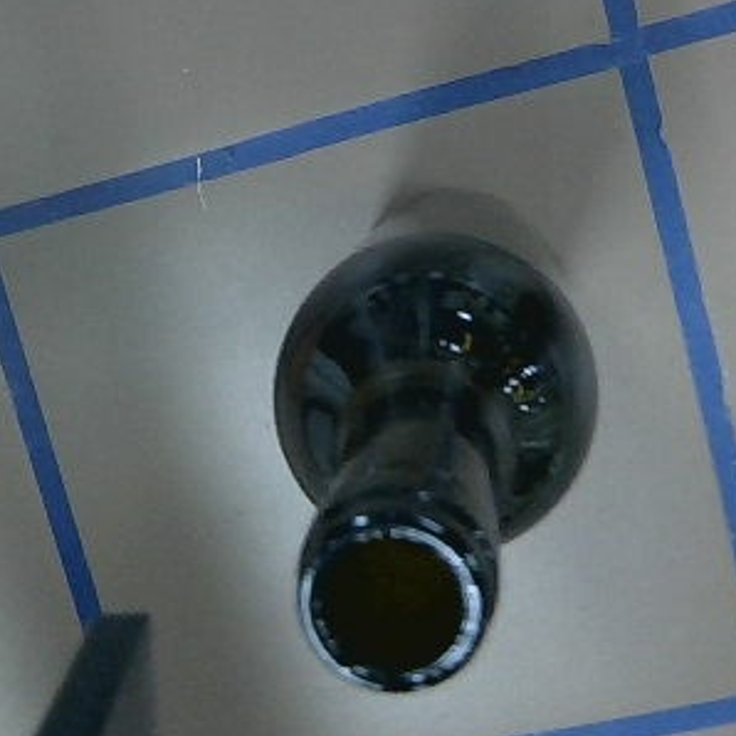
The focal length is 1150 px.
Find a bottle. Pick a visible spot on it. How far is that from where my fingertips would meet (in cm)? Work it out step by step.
Where the fingertips would meet: pixel (445, 641), depth ≈ 16.0 cm
Bottle: pixel (396, 448), depth ≈ 21.0 cm
Ahead = object depth − fingertip depth = 21.0 − 16.0 = 5.0 cm
Right of the fingertips ≈ -0.5 cm
Down from the fingertips ≈ -1.7 cm
Distance = √(ahead² + right² + down²) = √(5.0² + (-0.5)² + (-1.7)²) = 5.3 cm
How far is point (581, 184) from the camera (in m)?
0.393
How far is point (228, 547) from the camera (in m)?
0.424
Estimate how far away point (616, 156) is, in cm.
39.1
